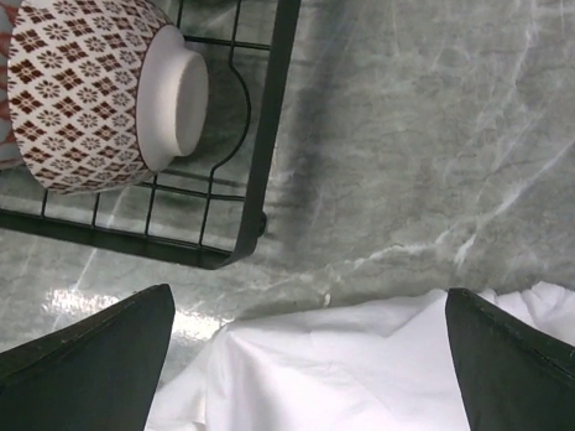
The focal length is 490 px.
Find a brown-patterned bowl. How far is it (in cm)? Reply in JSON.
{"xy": [106, 86], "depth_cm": 21.1}
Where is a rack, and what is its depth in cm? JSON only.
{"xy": [197, 216], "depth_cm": 32.1}
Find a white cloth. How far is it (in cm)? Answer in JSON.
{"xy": [318, 422], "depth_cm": 30.9}
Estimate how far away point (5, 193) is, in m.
0.337
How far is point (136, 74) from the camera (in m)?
0.218
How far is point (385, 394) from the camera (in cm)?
28.4
